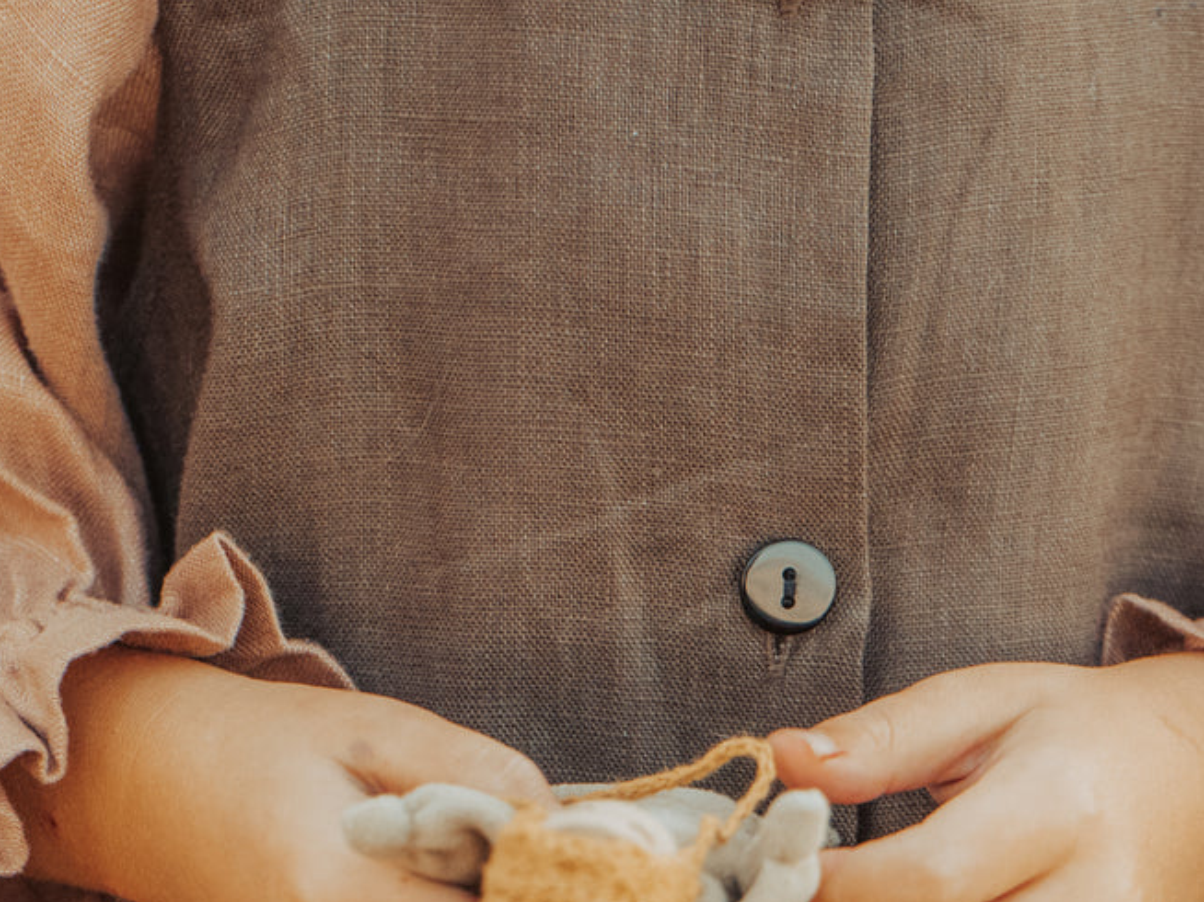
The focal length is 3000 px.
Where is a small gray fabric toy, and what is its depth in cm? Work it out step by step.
Location: (656, 823)
Edge pixels: (347, 812), (814, 877)
Span in the image = √((814 - 347)² + (877 - 812)²) = 472 px
Actual span ≈ 8.0 cm
Depth = focal length × actual span / span in the image = 3000 × 8.0 / 472 = 50.8 cm
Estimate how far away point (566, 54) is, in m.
0.59
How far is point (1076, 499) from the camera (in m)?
0.61
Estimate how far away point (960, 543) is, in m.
0.60
